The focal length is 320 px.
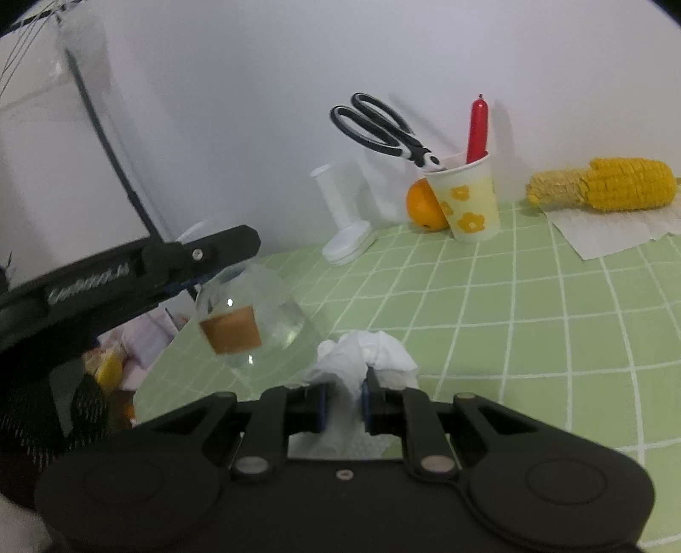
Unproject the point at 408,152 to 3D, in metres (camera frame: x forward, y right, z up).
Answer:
(0.279, 0.058, 0.138)

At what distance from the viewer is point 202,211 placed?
0.604m

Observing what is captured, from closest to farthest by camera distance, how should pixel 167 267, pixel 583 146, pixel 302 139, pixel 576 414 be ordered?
pixel 576 414 → pixel 167 267 → pixel 583 146 → pixel 302 139

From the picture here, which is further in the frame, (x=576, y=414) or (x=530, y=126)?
(x=530, y=126)

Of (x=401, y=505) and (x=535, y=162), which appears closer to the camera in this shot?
(x=401, y=505)

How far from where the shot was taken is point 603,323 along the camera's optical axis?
14.3cm

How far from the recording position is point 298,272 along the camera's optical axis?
0.440 meters

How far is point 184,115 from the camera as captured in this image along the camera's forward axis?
1.515ft

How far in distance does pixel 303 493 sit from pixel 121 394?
2.326 feet

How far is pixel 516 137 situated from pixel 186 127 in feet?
1.792

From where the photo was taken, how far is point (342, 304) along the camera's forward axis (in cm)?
30.9

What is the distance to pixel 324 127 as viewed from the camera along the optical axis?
37.9cm

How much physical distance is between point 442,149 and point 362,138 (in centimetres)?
12.0

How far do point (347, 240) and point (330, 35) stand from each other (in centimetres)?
26.9

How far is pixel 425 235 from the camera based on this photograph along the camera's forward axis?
0.360 m

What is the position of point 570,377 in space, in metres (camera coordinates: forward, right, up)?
(0.131, 0.116, -0.042)

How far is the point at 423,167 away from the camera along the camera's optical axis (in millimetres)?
289
